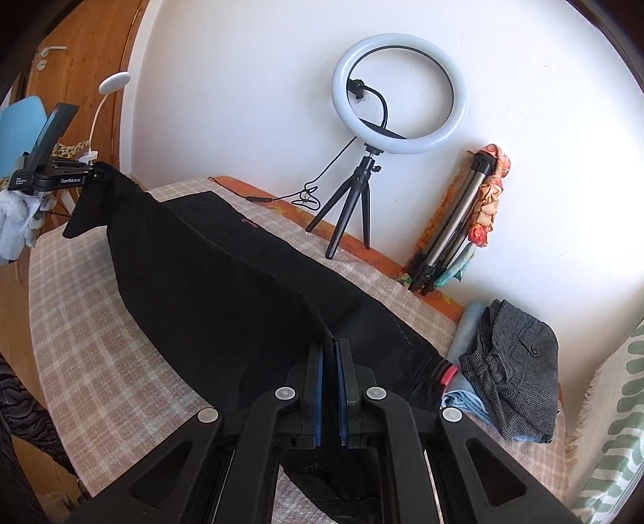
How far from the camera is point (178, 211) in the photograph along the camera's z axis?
461 mm

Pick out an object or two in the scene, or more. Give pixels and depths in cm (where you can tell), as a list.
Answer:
- tripod [362,194]: 47.4 cm
- pants [226,298]
- patterned pillow [604,423]

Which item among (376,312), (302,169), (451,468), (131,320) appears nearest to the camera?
(451,468)

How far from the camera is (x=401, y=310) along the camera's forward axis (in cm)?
42.0

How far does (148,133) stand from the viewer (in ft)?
3.112

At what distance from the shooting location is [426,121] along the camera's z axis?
0.375m

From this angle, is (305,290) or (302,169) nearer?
(305,290)

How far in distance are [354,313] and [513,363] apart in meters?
0.266

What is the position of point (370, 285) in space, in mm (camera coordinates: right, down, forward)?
(82, 8, 446)

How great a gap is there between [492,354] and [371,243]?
1.201ft

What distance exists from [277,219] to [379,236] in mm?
226

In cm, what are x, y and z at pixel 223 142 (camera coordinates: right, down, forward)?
(-32.9, -45.0, 68.2)

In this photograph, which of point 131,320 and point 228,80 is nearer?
point 131,320

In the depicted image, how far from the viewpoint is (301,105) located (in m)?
0.498

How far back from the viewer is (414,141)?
1.218 ft

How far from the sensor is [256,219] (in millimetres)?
510

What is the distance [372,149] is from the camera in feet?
1.344

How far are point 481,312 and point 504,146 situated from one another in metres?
0.326
